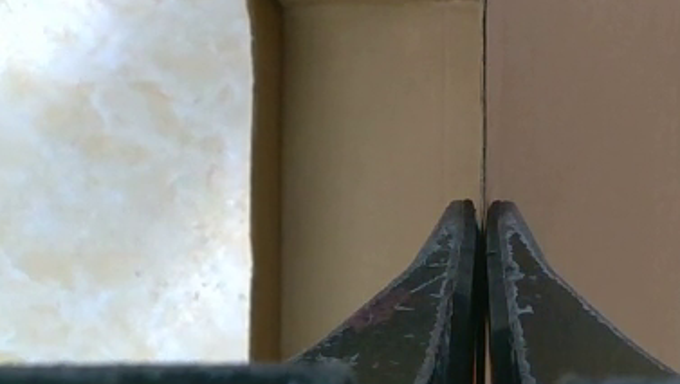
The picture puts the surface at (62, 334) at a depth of 429 millimeters.
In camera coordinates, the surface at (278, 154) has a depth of 405 millimeters.
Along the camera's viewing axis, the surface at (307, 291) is 413 millimeters out.
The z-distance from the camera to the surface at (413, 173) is 402 millimeters.
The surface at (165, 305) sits 422 millimeters from the camera.
